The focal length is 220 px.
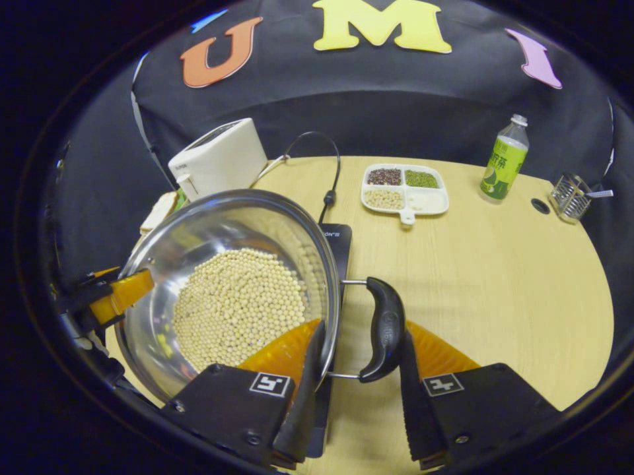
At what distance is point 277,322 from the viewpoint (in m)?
0.195

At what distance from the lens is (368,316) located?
0.745ft

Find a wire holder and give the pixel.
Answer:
[568, 196]

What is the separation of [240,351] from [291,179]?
0.390m

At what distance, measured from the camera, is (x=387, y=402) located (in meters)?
0.152

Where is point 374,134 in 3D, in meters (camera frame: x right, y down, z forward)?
(0.144, -0.327, 0.507)

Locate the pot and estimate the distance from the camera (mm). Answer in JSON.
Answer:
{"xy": [222, 224], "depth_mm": 250}

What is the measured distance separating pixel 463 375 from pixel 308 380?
0.069m

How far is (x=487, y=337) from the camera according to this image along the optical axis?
16.6 cm

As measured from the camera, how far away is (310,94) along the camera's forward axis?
0.443 metres

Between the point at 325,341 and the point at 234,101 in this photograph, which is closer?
the point at 325,341

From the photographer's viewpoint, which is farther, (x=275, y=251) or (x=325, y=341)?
(x=275, y=251)

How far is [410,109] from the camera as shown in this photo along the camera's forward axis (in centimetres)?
41.8

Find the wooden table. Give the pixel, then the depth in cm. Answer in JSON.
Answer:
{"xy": [499, 277], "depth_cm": 21.3}

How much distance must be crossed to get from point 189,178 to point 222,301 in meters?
0.257

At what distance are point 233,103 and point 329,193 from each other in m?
0.479

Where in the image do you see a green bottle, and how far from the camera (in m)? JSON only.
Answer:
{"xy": [502, 161], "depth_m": 0.234}

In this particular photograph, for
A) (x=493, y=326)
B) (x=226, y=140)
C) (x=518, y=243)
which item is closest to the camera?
(x=493, y=326)

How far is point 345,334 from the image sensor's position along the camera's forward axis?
21.9 centimetres

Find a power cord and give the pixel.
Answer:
(330, 199)

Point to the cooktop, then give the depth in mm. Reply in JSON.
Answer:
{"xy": [335, 241], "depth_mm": 257}

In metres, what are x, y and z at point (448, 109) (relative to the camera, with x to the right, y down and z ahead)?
(0.323, -0.394, 0.380)

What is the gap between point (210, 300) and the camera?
22.5 centimetres
